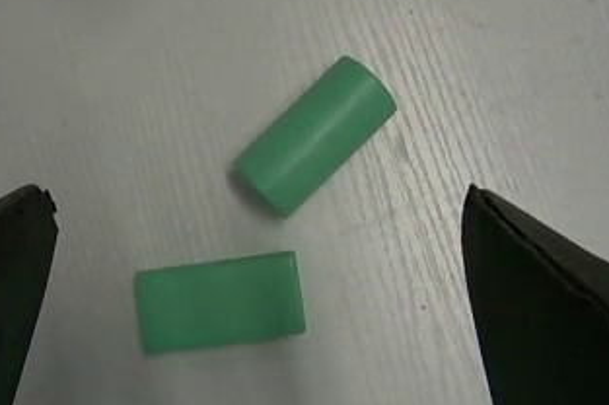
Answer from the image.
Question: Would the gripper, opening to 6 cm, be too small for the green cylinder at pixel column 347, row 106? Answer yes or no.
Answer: no

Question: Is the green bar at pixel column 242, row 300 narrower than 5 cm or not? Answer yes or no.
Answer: yes

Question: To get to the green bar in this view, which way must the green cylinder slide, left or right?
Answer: left

